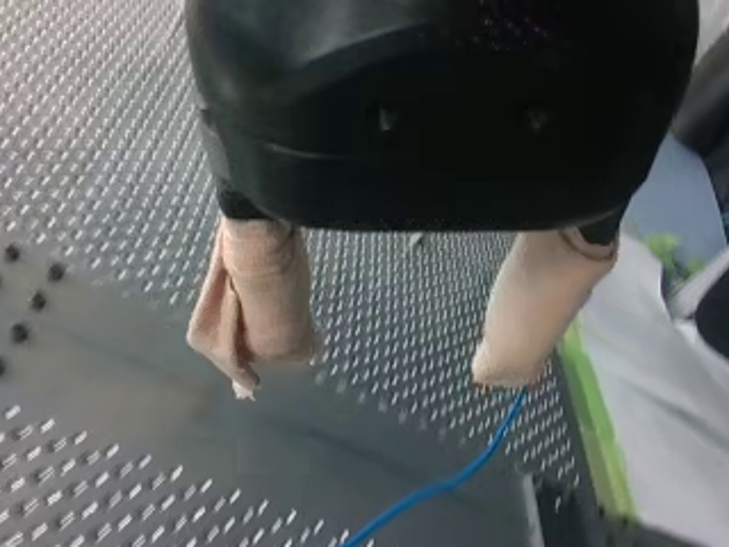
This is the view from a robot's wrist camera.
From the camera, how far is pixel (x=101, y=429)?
42.5 cm
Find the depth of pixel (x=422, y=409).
60.4 cm
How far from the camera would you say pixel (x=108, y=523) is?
38.7 cm
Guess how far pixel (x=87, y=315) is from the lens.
48.0 cm
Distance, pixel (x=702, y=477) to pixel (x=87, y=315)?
68.7 cm
